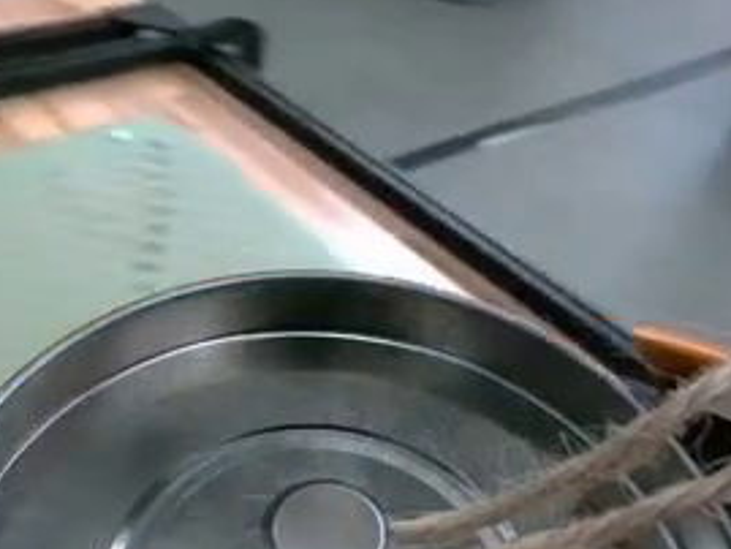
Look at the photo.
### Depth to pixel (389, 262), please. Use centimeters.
Approximately 60 centimeters.

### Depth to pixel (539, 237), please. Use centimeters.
Approximately 224 centimeters.

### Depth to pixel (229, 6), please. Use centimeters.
Approximately 297 centimeters.

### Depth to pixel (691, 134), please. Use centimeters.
Approximately 289 centimeters.

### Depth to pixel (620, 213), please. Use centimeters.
Approximately 241 centimeters.

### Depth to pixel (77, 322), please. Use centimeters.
Approximately 48 centimeters.

